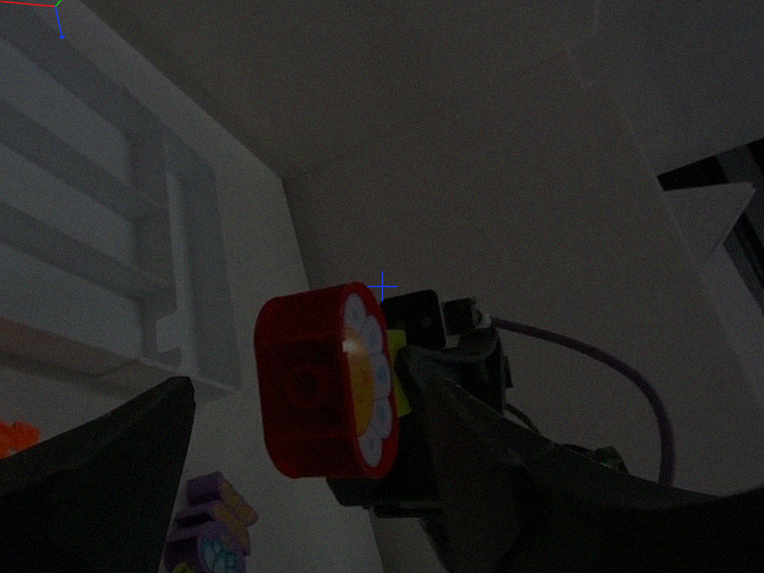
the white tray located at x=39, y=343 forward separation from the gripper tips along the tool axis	11.1 cm
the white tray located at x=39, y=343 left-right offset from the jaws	left by 17.3 cm
